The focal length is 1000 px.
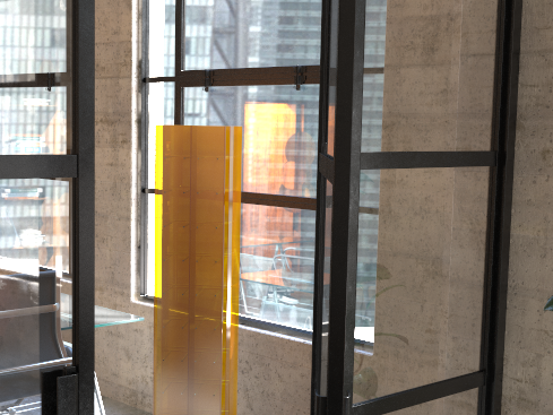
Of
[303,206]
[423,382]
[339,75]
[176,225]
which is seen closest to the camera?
[339,75]

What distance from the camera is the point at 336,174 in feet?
6.64

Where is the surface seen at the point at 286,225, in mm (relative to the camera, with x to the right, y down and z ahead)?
(49, 90, 4937)

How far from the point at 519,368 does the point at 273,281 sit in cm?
179

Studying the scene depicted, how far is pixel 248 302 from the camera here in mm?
5159

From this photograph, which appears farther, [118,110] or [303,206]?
[118,110]

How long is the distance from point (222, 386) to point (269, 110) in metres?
1.47

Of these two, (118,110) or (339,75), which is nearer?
(339,75)

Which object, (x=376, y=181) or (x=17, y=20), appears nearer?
(x=17, y=20)

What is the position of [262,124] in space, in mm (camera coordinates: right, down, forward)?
(-69, -410, 5026)

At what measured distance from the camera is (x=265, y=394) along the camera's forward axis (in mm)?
4991

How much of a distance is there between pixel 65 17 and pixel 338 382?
984mm

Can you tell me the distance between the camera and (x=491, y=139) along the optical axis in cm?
340

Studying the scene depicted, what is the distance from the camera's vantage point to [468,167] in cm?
332

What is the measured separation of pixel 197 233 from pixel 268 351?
1148 millimetres

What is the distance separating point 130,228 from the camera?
5.73 metres

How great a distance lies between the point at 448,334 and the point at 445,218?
0.39 meters

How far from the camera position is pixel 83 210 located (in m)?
2.25

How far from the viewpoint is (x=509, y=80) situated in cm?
339

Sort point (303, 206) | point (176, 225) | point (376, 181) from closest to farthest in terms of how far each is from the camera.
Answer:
point (376, 181) → point (176, 225) → point (303, 206)

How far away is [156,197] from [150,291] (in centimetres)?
180

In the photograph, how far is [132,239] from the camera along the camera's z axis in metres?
5.73

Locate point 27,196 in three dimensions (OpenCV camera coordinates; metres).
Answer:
(-0.54, -0.02, 2.16)
